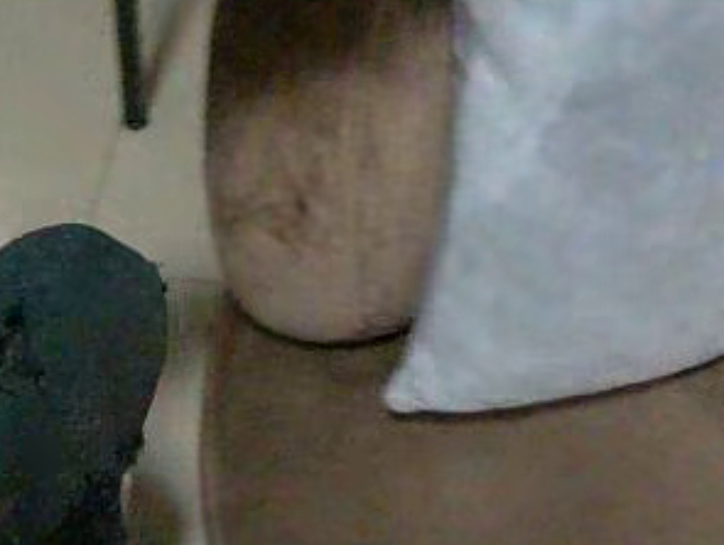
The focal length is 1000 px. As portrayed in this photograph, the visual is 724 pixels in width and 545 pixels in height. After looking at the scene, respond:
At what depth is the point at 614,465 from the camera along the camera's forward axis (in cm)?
55.4

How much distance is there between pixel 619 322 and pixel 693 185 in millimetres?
86

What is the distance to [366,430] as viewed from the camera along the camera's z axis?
0.566 metres

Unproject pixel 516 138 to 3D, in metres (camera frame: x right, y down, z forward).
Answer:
(0.068, -0.059, 0.434)

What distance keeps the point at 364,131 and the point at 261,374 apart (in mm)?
186

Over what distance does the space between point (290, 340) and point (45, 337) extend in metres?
0.518

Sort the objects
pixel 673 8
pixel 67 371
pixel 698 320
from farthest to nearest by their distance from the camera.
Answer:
pixel 698 320
pixel 673 8
pixel 67 371

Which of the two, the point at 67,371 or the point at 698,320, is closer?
the point at 67,371

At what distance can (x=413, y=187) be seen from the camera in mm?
491

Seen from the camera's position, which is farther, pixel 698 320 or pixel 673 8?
pixel 698 320

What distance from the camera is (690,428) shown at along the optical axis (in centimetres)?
56.9

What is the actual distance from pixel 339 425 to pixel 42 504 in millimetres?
500

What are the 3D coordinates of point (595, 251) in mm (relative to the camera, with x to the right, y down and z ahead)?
(111, -10, 470)

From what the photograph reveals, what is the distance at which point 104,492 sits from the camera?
84 mm

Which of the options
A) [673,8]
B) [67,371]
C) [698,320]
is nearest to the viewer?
[67,371]

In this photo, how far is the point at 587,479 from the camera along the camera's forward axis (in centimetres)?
54.8

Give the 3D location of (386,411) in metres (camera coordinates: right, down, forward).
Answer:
(0.014, 0.078, 0.572)

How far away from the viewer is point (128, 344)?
93mm

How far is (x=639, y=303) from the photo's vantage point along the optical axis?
494 mm

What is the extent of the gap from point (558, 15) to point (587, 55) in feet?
0.069

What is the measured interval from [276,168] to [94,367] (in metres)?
0.385

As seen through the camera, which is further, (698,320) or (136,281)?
(698,320)

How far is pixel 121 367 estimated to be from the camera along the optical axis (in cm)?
9.1
